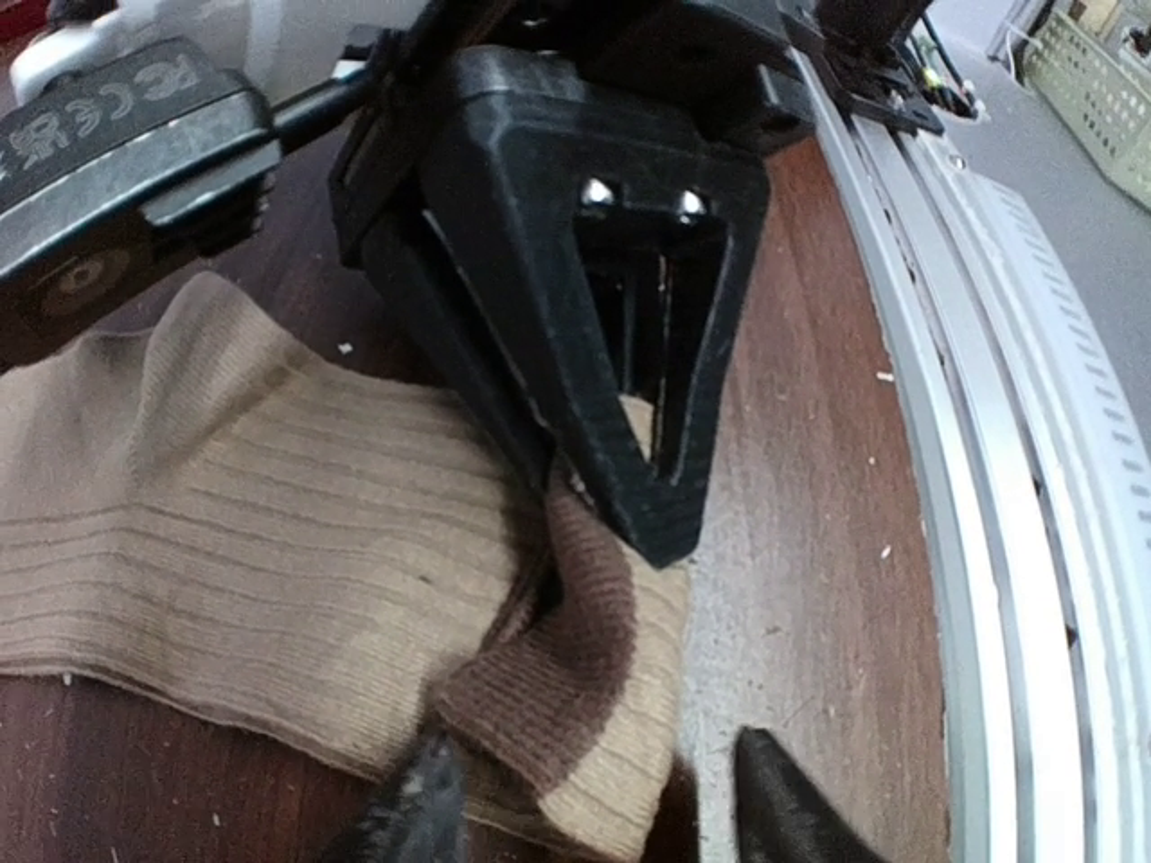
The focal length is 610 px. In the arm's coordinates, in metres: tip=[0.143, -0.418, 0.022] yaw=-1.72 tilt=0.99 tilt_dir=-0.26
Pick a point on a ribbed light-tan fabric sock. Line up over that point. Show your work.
Ribbed light-tan fabric sock: at (261, 538)
Where the gripper would land: (597, 757)
Gap right in the image ≈ -0.067 m
Gap up in the image ≈ 0.036 m
Image right, in the arm's axes = (cos(yaw), sin(yaw)) = (cos(-1.72), sin(-1.72)) = (-0.149, -0.989)
Image up, in the arm's axes = (-sin(yaw), cos(yaw)) = (0.989, -0.149)
Move = gap right · image right + gap up · image up = -0.067 · (-0.149, -0.989) + 0.036 · (0.989, -0.149) = (0.046, 0.061) m
New position = tip + move = (0.143, -0.418) + (0.046, 0.061) = (0.189, -0.357) m
Length of the move = √(0.046² + 0.061²) = 0.076 m
Lined up already (within 0.02 m)? 0.076 ≥ 0.02, so no
